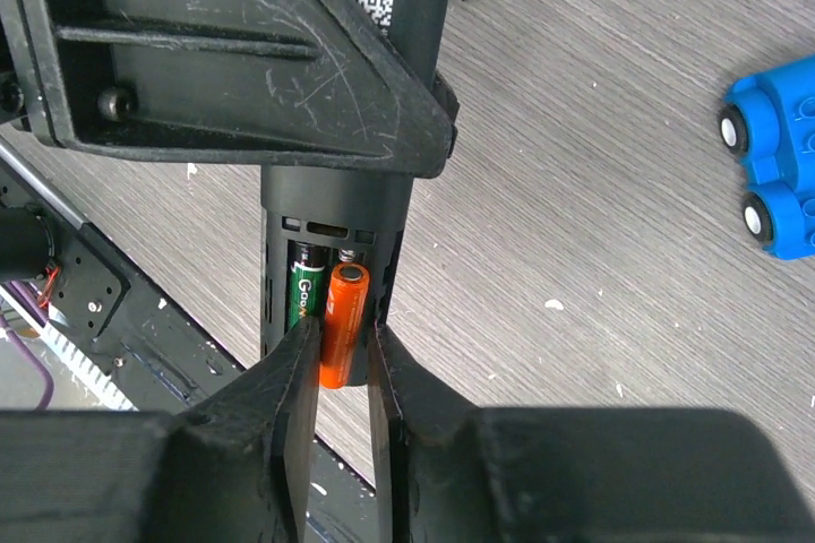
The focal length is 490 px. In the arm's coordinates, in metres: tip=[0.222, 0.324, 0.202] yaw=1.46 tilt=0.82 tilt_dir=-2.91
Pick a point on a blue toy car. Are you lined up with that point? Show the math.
Blue toy car: at (774, 113)
Where the gripper would land if lowered vertically: (342, 328)
Offset right in the picture ≈ 0.160 m
Offset up in the picture ≈ 0.082 m
Picture right, in the arm's axes = (cos(yaw), sin(yaw)) = (cos(1.46), sin(1.46)) = (0.111, 0.994)
Picture up, in the arm's axes = (-sin(yaw), cos(yaw)) = (-0.994, 0.111)
Move = offset right × picture right + offset up × picture up = 0.160 × (0.111, 0.994) + 0.082 × (-0.994, 0.111) = (-0.064, 0.168) m
New position = tip + move = (0.222, 0.324) + (-0.064, 0.168) = (0.158, 0.492) m
Length of the move = √((-0.064)² + 0.168²) = 0.180 m
Lined up (within 0.02 m)? 0.180 ≥ 0.02, so no
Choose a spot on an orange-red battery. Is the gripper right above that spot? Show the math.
Orange-red battery: at (351, 276)
Where the gripper would land if lowered vertically: (342, 328)
Offset right in the picture ≈ 0.007 m
Offset up in the picture ≈ 0.018 m
Picture right, in the arm's axes = (cos(yaw), sin(yaw)) = (cos(1.46), sin(1.46)) = (0.111, 0.994)
Picture up, in the arm's axes = (-sin(yaw), cos(yaw)) = (-0.994, 0.111)
Move = offset right × picture right + offset up × picture up = 0.007 × (0.111, 0.994) + 0.018 × (-0.994, 0.111) = (-0.017, 0.009) m
New position = tip + move = (0.222, 0.324) + (-0.017, 0.009) = (0.205, 0.333) m
Length of the move = √((-0.017)² + 0.009²) = 0.019 m
Lined up (within 0.02 m)? 0.019 < 0.02, so yes
